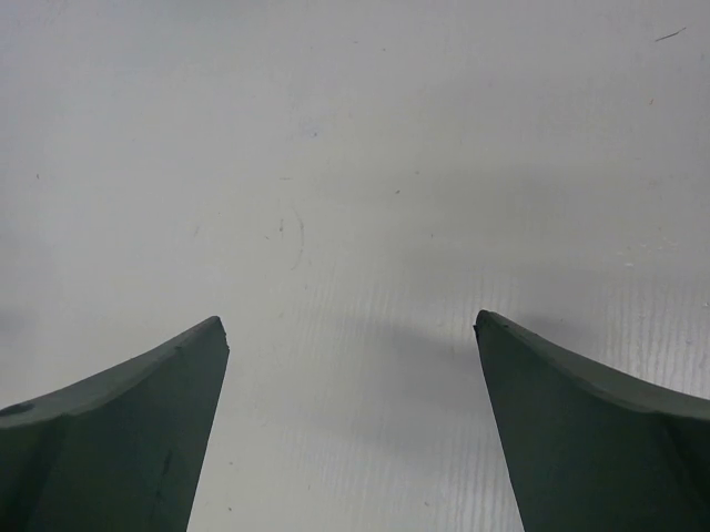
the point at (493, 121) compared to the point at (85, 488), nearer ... the point at (85, 488)
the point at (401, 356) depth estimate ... 250 mm
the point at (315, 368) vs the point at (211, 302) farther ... the point at (211, 302)
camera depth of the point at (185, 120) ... 372 mm
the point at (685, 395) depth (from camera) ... 78 mm
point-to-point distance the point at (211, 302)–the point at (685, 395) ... 295 mm
